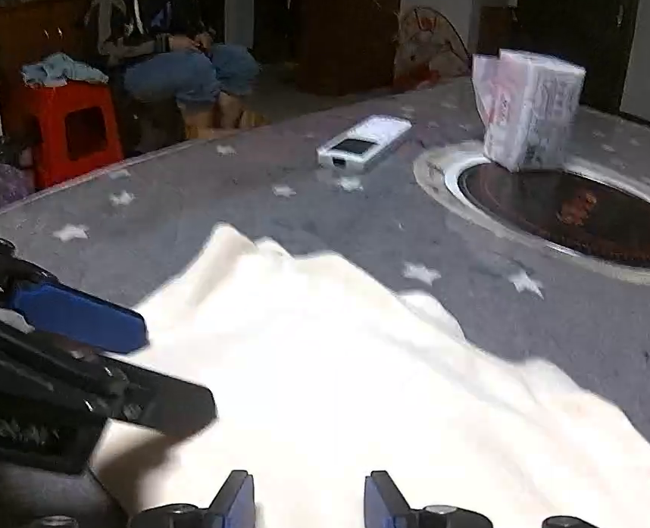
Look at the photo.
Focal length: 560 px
From the lens, the point at (x=285, y=51) is about 430.1 cm away.
The point at (x=127, y=44) is farther from the camera than the point at (x=178, y=307) by 163.0 cm.
The camera is separated from the point at (x=46, y=503) by 17.5 cm.
Looking through the camera, the point at (x=217, y=435) is about 18.6 cm away.
The real-world distance between the point at (x=127, y=44) and the point at (x=235, y=254) is approximately 191.8 cm.
Looking through the camera, the point at (x=235, y=254) is about 28.8 cm away.
